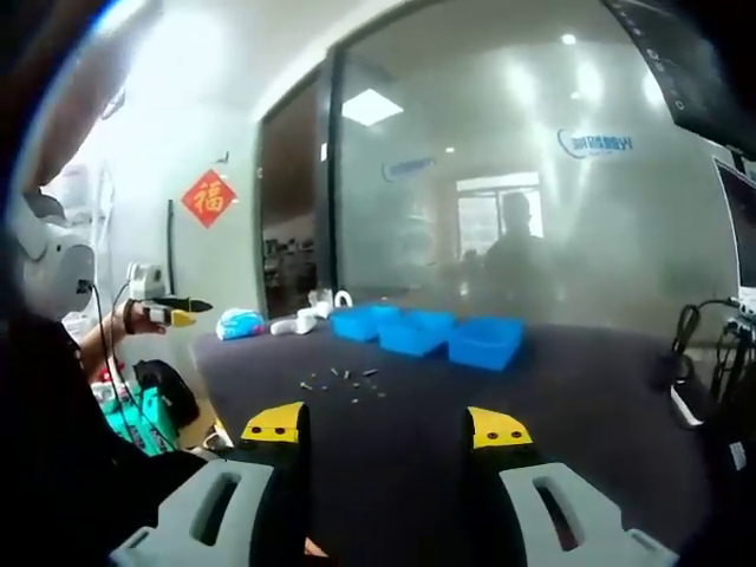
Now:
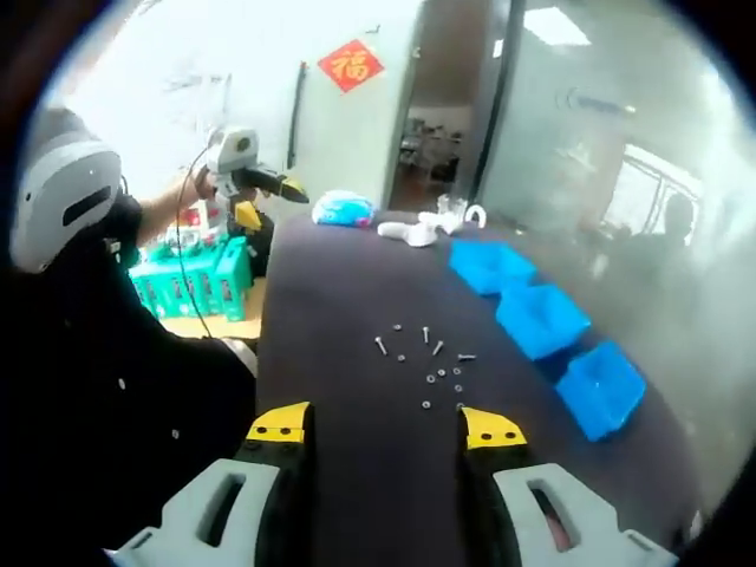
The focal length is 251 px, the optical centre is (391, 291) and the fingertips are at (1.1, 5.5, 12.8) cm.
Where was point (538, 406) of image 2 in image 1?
[443, 376]
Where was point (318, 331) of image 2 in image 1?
[259, 393]
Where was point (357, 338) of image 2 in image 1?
[287, 392]
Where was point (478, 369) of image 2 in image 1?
[384, 376]
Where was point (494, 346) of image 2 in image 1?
[389, 362]
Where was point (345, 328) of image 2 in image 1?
[277, 386]
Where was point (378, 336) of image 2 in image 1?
[302, 382]
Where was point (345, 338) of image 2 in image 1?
[279, 393]
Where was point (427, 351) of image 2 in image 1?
[340, 378]
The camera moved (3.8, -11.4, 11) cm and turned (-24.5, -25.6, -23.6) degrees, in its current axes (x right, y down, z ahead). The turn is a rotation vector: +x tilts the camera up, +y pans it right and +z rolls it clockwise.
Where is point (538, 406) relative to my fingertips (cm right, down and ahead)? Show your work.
Match in image 1: (443, 376)
Lens distortion: too large to triangulate
Depth ≈ 26.0 cm
Right of the camera ≈ 18.9 cm
Down from the camera ≈ 15.0 cm
From the fingertips = (right, down, depth) - fingertips = (18.9, 15.0, 26.0) - (1.1, 5.5, 12.8) = (17.8, 9.5, 13.2) cm
Is that point where the fingertips would close? no
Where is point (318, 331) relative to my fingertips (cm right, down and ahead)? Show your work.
Match in image 1: (259, 393)
Lens distortion: too large to triangulate
Depth ≈ 31.1 cm
Right of the camera ≈ -9.5 cm
Down from the camera ≈ 5.2 cm
From the fingertips = (right, down, depth) - fingertips = (-9.5, 5.2, 31.1) - (1.1, 5.5, 12.8) = (-10.6, -0.3, 18.3) cm
Is that point where the fingertips would close? no
